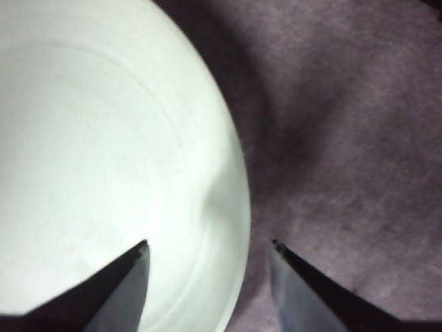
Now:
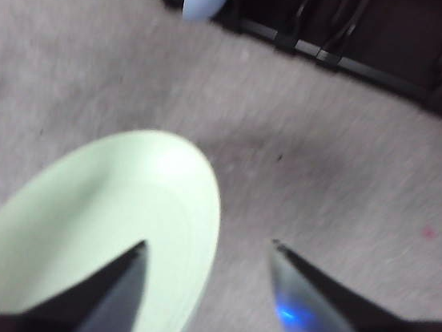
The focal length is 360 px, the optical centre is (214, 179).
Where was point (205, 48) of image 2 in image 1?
out of view
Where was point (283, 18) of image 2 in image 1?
out of view
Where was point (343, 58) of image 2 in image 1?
out of view
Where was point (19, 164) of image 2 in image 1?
out of view
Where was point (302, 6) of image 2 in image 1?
out of view
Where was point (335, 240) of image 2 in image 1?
out of view
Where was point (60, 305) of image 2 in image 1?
on the gripper
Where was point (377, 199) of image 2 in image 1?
out of view
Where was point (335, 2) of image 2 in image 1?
out of view
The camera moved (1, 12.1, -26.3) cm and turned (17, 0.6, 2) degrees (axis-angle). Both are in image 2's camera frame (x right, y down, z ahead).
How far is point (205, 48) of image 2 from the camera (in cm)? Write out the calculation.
Match in image 1: out of view, so can't triangulate
Depth ≈ 42.1 cm
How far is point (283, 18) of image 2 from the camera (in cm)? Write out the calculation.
Match in image 1: out of view, so can't triangulate
Depth ≈ 39.1 cm
